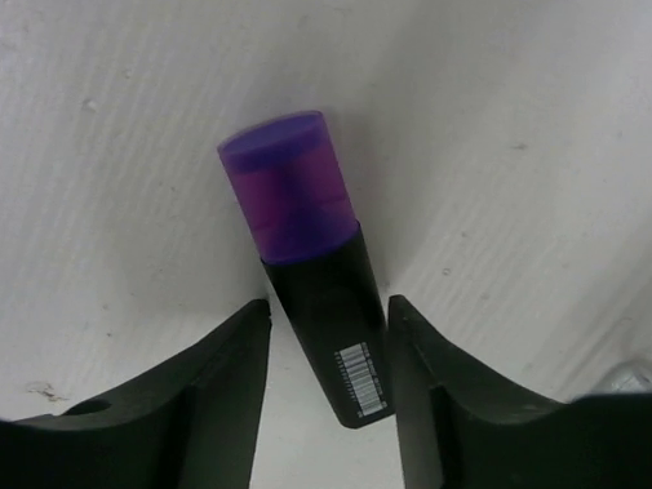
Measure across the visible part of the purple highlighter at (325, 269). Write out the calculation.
Real size ≈ 2.5 cm
Endpoints: (274, 287), (367, 256)
Apparent size = √((367 − 274)² + (287 − 256)²) = 98 px
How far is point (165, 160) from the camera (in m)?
0.124
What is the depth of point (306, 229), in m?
0.122
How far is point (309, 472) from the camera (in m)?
0.191
